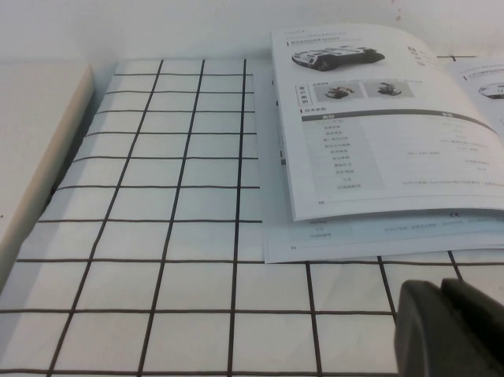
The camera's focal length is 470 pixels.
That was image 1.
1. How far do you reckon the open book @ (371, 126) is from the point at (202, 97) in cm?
about 20.0 cm
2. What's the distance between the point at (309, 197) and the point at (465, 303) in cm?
about 22.8 cm
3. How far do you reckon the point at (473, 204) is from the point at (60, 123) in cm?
about 37.3 cm
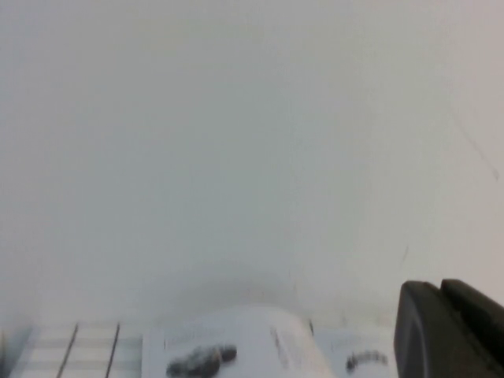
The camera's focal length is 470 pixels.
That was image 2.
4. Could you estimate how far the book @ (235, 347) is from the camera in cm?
about 48.5 cm
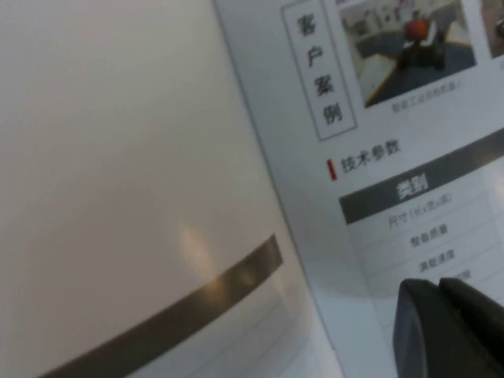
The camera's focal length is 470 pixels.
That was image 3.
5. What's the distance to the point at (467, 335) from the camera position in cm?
about 8.5 cm
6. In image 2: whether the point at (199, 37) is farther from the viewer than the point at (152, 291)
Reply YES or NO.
NO
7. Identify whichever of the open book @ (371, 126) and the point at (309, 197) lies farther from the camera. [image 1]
the open book @ (371, 126)
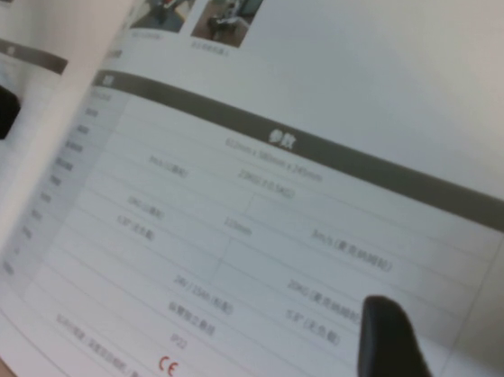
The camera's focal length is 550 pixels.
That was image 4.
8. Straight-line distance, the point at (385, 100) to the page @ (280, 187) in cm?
about 4.1 cm
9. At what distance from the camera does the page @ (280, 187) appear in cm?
about 17.1 cm
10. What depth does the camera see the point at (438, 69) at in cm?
about 16.3 cm
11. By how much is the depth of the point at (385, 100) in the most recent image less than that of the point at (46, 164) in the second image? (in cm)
36.4 cm
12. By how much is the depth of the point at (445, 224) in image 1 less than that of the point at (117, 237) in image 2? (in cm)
23.3 cm
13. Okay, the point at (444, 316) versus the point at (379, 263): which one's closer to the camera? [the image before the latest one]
the point at (444, 316)
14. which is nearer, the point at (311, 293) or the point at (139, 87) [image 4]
the point at (311, 293)
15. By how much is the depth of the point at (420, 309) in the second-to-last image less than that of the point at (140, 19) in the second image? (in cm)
39.9 cm
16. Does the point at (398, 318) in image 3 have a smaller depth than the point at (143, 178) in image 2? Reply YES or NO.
YES
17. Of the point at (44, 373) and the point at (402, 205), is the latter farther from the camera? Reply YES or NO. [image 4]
NO
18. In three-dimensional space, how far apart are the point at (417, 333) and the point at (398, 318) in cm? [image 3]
about 1.7 cm
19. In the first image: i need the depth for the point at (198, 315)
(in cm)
about 29.5 cm
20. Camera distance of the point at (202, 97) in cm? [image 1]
about 50.6 cm
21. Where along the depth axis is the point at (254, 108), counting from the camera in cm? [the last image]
about 18.4 cm
